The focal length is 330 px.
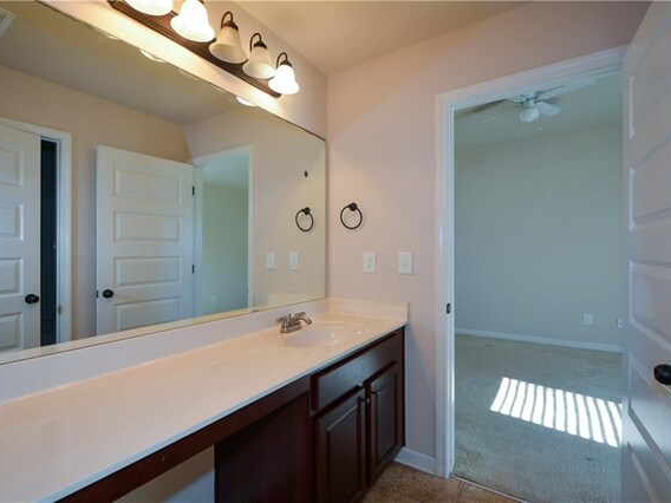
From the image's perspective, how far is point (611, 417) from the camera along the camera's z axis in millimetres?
2450

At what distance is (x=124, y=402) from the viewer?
0.90m

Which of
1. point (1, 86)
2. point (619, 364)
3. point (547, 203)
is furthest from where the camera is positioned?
point (547, 203)

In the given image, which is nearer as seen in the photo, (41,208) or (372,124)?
(41,208)

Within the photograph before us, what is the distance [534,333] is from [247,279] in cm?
416

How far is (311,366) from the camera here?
1.19 meters

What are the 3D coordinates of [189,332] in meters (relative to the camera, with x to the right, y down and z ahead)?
(-0.61, 0.34, 1.36)

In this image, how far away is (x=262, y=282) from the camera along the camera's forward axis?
1902 mm

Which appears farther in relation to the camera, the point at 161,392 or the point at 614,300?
the point at 614,300

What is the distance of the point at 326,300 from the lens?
220cm

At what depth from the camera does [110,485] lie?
25.7 inches

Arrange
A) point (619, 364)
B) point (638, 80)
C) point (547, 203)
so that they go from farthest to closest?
1. point (547, 203)
2. point (619, 364)
3. point (638, 80)

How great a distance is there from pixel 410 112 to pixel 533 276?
11.4ft

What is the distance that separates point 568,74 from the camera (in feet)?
5.07

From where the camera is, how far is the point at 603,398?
2.77 m

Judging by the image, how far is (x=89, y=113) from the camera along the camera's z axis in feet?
3.67

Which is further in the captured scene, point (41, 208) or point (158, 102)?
point (158, 102)

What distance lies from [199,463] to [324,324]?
886mm

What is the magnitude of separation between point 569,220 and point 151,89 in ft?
15.3

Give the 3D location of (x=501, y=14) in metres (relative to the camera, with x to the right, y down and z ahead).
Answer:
(0.84, -1.20, 1.69)

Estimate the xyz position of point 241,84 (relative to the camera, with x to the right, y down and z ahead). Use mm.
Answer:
(-464, -822, 1601)

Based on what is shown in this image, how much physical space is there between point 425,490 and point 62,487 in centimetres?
170

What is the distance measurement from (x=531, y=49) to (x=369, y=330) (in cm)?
161
